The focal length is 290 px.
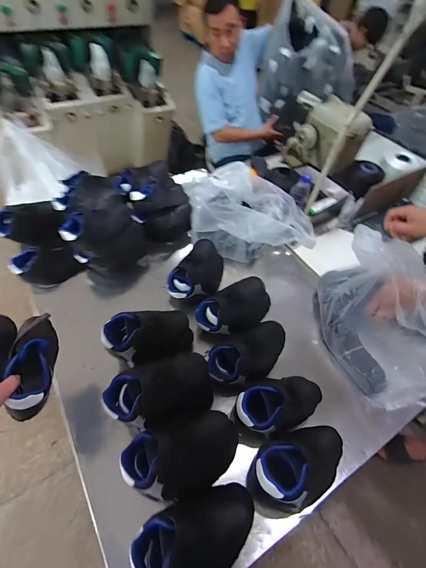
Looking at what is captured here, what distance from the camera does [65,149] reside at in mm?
1867

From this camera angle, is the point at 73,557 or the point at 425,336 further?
the point at 73,557

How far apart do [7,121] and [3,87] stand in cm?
16.9

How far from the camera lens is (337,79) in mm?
1630

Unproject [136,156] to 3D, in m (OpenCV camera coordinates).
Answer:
(-0.552, -0.926, 2.081)

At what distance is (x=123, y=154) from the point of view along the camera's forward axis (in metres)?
2.05

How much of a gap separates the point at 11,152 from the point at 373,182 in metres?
1.85

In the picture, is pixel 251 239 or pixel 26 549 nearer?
pixel 251 239

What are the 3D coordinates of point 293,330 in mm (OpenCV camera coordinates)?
(262, 153, 936)

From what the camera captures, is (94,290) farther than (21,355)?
Yes

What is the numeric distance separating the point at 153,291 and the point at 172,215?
0.885 feet

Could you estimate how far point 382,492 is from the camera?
114.9 centimetres

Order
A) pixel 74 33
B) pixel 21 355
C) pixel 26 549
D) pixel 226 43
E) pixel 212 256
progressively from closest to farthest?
pixel 21 355 < pixel 212 256 < pixel 26 549 < pixel 226 43 < pixel 74 33

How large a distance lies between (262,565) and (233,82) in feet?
7.28

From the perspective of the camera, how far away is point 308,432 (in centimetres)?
62.7

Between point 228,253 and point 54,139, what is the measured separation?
1.58 metres

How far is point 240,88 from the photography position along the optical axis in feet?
5.41

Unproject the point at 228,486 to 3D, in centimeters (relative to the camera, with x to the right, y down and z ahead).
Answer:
(3.1, 40.7, 57.8)

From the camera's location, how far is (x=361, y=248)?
31.60 inches

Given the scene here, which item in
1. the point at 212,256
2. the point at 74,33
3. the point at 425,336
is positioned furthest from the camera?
the point at 74,33

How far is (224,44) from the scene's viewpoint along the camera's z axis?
1.42 m

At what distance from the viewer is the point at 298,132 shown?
128.1cm

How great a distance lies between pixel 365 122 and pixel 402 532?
1632mm
